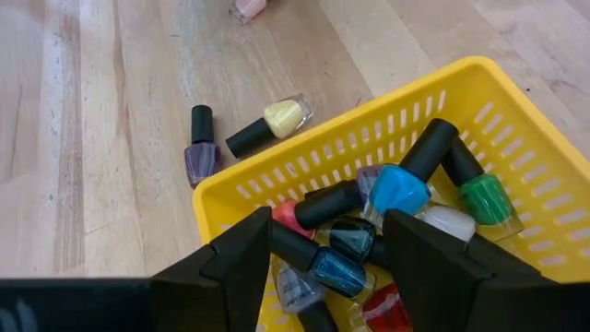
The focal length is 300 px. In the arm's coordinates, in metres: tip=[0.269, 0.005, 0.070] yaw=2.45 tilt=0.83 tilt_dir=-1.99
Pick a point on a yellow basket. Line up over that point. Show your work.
Yellow basket: at (479, 88)
Going straight down, the gripper lands at: (342, 238)
Gap right in the picture ≈ 0.071 m
Gap up in the picture ≈ 0.064 m
Picture right, in the arm's axes = (cos(yaw), sin(yaw)) = (cos(2.45), sin(2.45)) = (-0.770, 0.638)
Picture up, in the arm's axes = (-sin(yaw), cos(yaw)) = (-0.638, -0.770)
Move = gap right × picture right + gap up × picture up = 0.071 × (-0.770, 0.638) + 0.064 × (-0.638, -0.770) = (-0.096, -0.004) m
New position = tip + move = (0.269, 0.005) + (-0.096, -0.004) = (0.173, 0.001) m
Length of the move = √((-0.096)² + (-0.004)²) = 0.096 m
Already lined up (within 0.02 m)? 0.096 ≥ 0.02, so no
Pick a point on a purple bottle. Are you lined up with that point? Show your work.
Purple bottle: at (200, 157)
Going straight down, the gripper lands at: (342, 238)
Gap right in the picture ≈ -0.094 m
Gap up in the picture ≈ 0.061 m
Picture right, in the arm's axes = (cos(yaw), sin(yaw)) = (cos(2.45), sin(2.45)) = (-0.770, 0.638)
Picture up, in the arm's axes = (-sin(yaw), cos(yaw)) = (-0.638, -0.770)
Move = gap right × picture right + gap up × picture up = -0.094 × (-0.770, 0.638) + 0.061 × (-0.638, -0.770) = (0.033, -0.107) m
New position = tip + move = (0.269, 0.005) + (0.033, -0.107) = (0.302, -0.102) m
Length of the move = √(0.033² + (-0.107)²) = 0.112 m
Lined up (within 0.02 m)? 0.112 ≥ 0.02, so no
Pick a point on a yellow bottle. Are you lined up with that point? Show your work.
Yellow bottle: at (284, 116)
Going straight down, the gripper lands at: (342, 238)
Gap right in the picture ≈ -0.035 m
Gap up in the picture ≈ 0.085 m
Picture right, in the arm's axes = (cos(yaw), sin(yaw)) = (cos(2.45), sin(2.45)) = (-0.770, 0.638)
Picture up, in the arm's axes = (-sin(yaw), cos(yaw)) = (-0.638, -0.770)
Move = gap right × picture right + gap up × picture up = -0.035 × (-0.770, 0.638) + 0.085 × (-0.638, -0.770) = (-0.027, -0.088) m
New position = tip + move = (0.269, 0.005) + (-0.027, -0.088) = (0.242, -0.083) m
Length of the move = √((-0.027)² + (-0.088)²) = 0.092 m
Lined up (within 0.02 m)? 0.092 ≥ 0.02, so no
